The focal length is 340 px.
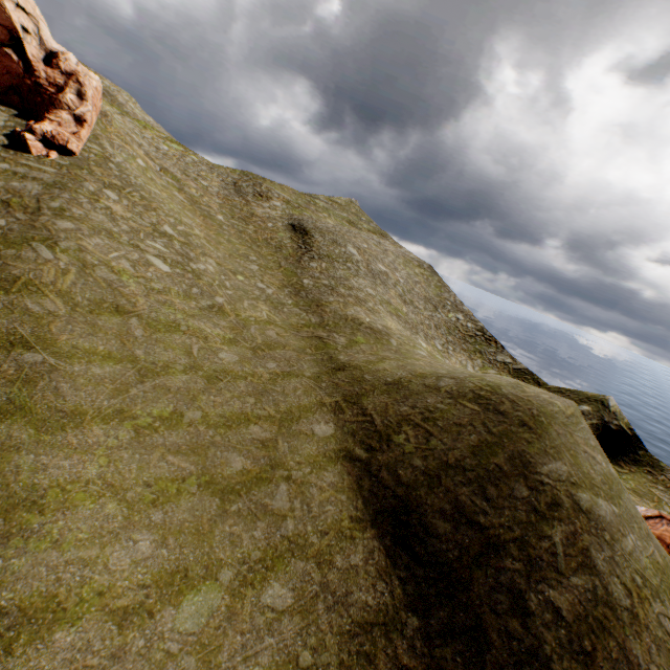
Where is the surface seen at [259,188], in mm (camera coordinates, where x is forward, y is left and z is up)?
(47969, 10868, 20911)

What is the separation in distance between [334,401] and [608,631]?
13317 mm

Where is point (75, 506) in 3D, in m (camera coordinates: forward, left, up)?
(10.45, 8.08, -5.34)

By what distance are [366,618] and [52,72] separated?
38226mm

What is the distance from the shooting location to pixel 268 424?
53.6 feet

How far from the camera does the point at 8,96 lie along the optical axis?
2344 centimetres

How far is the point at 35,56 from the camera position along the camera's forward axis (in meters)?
23.6

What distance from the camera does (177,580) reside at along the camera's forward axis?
10.4 metres

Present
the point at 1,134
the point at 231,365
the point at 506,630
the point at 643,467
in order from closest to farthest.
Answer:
the point at 506,630 → the point at 231,365 → the point at 1,134 → the point at 643,467

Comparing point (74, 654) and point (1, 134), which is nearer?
point (74, 654)

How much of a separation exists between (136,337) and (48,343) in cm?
347

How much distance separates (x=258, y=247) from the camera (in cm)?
3434

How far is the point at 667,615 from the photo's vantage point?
42.1ft

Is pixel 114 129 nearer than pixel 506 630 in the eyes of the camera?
No

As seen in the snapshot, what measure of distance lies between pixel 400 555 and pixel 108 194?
89.7ft

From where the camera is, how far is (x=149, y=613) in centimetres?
957

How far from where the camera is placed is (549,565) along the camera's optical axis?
12.0 meters

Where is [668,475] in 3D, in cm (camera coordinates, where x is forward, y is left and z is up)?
(2841, -2827, -1194)

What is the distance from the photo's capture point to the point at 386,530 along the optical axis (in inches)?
520

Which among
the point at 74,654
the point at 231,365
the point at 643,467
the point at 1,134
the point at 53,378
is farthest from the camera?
the point at 643,467

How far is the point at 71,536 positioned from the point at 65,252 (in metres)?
14.0

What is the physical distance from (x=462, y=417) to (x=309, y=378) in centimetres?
872

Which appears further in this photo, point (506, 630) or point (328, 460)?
point (328, 460)
